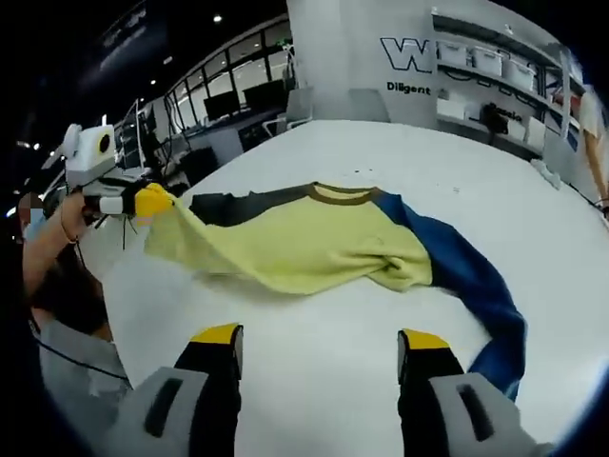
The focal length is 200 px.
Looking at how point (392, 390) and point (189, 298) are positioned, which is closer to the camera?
point (392, 390)

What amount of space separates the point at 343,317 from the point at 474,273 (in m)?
0.162

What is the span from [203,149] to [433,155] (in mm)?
2459

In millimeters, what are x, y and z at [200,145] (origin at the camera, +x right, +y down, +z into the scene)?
(-1499, -1215, 2079)

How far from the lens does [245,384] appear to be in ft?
0.500

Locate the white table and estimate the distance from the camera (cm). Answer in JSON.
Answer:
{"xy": [314, 362], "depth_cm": 16.7}

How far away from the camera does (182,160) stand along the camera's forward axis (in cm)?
205.3

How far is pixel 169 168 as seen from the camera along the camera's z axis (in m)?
3.157

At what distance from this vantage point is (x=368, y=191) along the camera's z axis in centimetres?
35.6

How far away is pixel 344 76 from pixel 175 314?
266.4 centimetres

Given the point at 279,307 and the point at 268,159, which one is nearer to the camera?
the point at 279,307

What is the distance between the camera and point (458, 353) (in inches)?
5.53

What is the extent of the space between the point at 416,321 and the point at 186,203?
0.581m

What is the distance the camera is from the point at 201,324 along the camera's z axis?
0.207 meters

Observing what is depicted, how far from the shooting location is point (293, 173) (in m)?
0.469

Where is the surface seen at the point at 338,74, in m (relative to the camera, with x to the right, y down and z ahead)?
(0.265, -1.971, 1.803)

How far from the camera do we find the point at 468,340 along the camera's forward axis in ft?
0.480

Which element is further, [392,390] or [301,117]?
[301,117]
